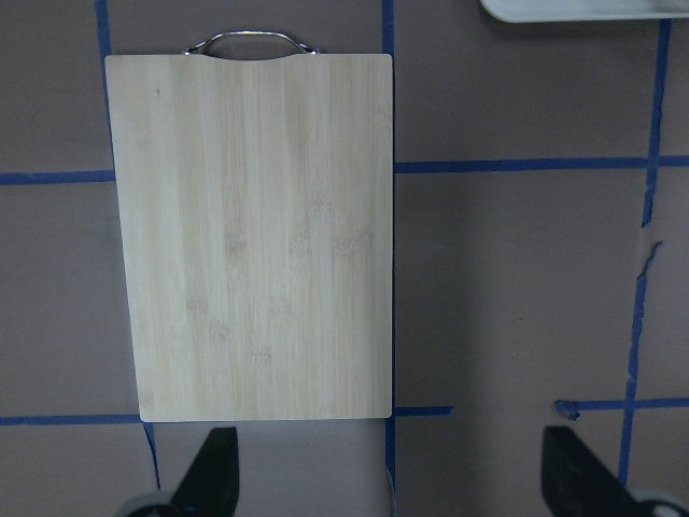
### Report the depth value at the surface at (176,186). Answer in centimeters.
Along the camera's viewing axis, the surface at (176,186) is 43.6 centimeters out.

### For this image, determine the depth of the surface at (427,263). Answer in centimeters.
Looking through the camera, the surface at (427,263) is about 46.6 centimeters away.

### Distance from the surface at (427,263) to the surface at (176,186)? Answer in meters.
Measured point to point, the surface at (176,186) and the surface at (427,263) are 0.236 meters apart.

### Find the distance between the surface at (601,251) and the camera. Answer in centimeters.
From where the picture was taken, the surface at (601,251) is about 46.6 centimeters away.

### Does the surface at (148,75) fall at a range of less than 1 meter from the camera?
Yes.

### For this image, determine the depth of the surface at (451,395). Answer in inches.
In this image, the depth of the surface at (451,395) is roughly 19.4 inches.

